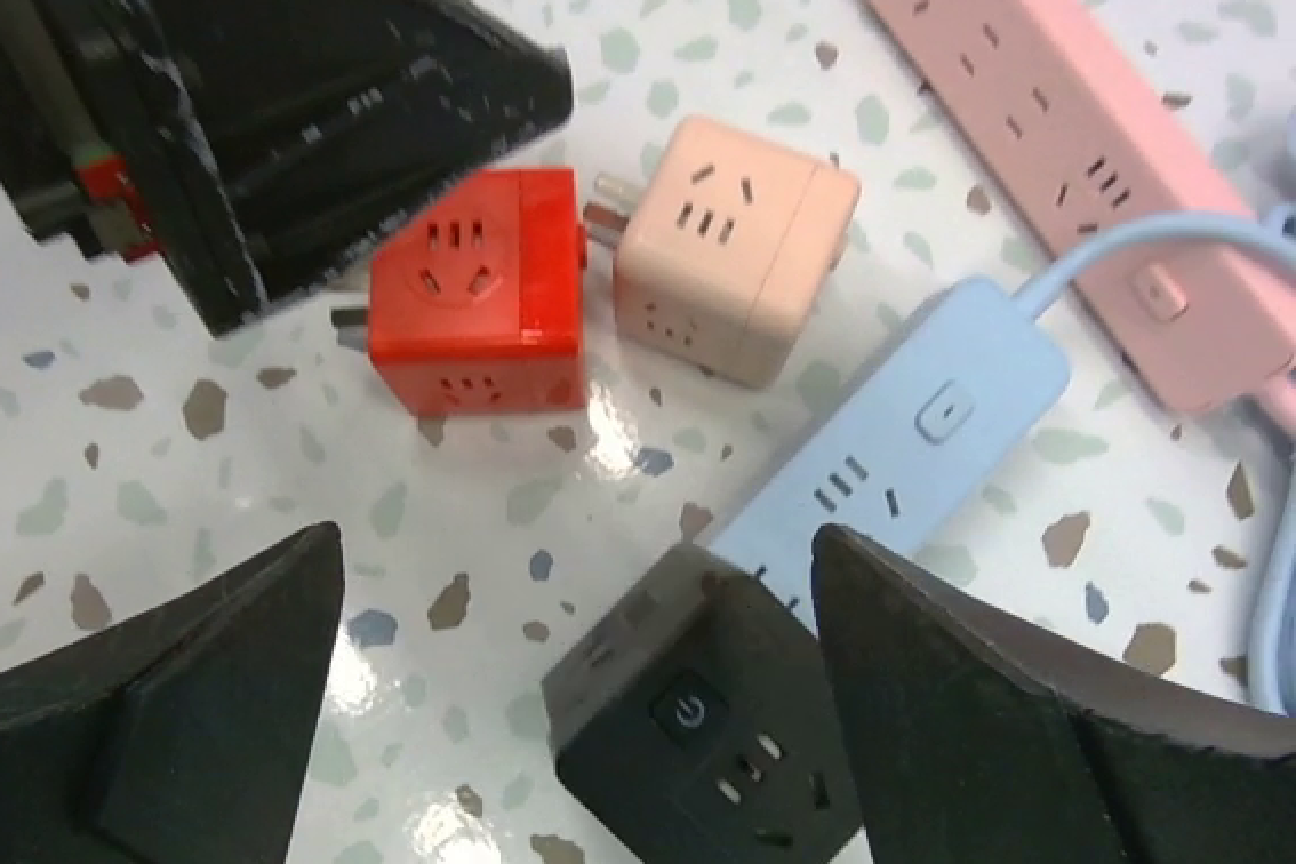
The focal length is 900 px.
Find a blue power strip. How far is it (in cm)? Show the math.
Pixel: (897, 449)
Opposite edges: (935, 302), (1029, 431)
Apparent size = √((1029 − 935)² + (431 − 302)²) = 160 px
Real size ≈ 4.5 cm
Depth = focal length × real size / apparent size = 900 × 4.5 / 160 = 25.3 cm
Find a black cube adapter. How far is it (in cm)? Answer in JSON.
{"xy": [748, 792], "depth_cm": 17.9}
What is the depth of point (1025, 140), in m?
0.293
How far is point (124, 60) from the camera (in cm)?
11.3
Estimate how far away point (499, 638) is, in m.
0.282
